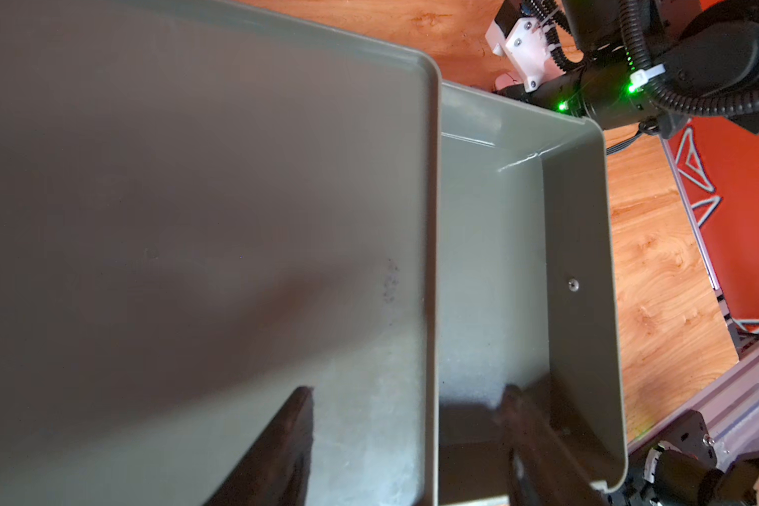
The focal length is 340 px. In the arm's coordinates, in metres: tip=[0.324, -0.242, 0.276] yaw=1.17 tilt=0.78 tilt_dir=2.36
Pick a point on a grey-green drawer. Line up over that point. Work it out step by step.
Grey-green drawer: at (487, 259)
Where the gripper would land: (365, 371)
Gap right in the picture ≈ 0.097 m
Gap up in the picture ≈ 0.053 m
Picture right, in the arm's axes = (cos(yaw), sin(yaw)) = (cos(1.17), sin(1.17)) = (0.390, 0.921)
Picture up, in the arm's axes = (-sin(yaw), cos(yaw)) = (-0.921, 0.390)
Move = gap right × picture right + gap up × picture up = 0.097 × (0.390, 0.921) + 0.053 × (-0.921, 0.390) = (-0.011, 0.110) m
New position = tip + move = (0.324, -0.242) + (-0.011, 0.110) = (0.313, -0.132) m
Distance to move = √((-0.011)² + 0.110²) = 0.111 m
Lined up before the move (within 0.02 m)? 0.111 ≥ 0.02, so no
